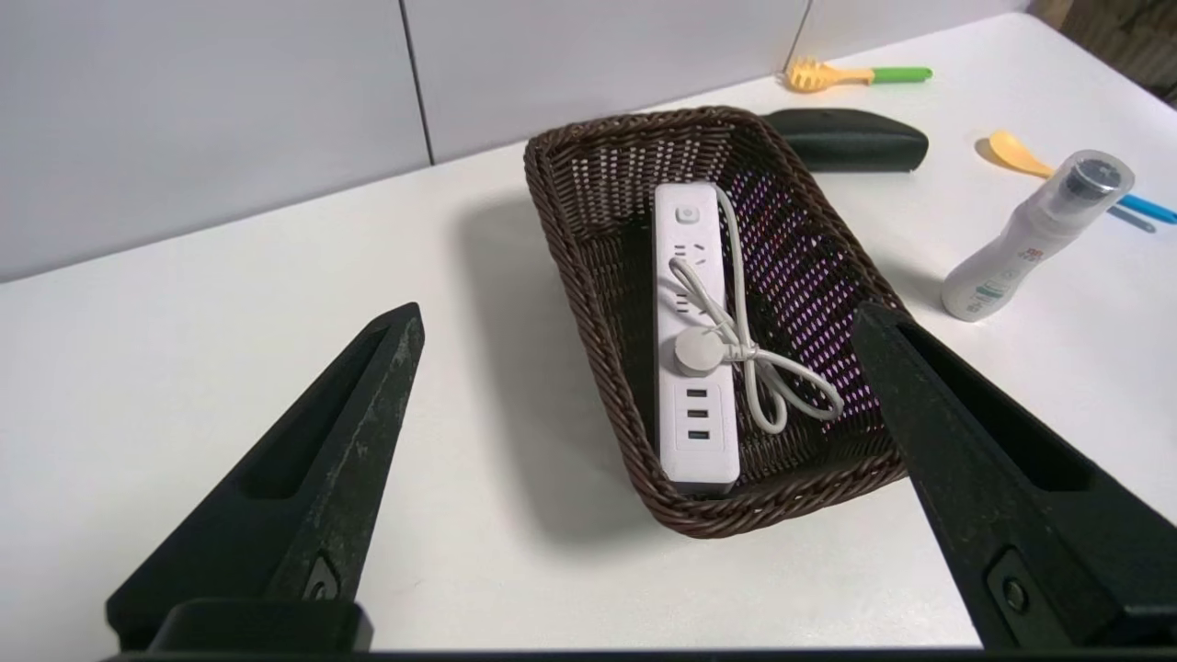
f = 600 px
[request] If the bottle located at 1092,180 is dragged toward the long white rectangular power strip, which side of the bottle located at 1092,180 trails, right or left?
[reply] right
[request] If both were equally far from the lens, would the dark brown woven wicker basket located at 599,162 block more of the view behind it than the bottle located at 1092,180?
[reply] yes
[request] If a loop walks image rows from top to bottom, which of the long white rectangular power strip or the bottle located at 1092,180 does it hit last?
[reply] the long white rectangular power strip
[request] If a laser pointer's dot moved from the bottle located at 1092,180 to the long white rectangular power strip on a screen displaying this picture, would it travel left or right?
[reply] left
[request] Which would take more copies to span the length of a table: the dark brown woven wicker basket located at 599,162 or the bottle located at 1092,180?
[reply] the bottle
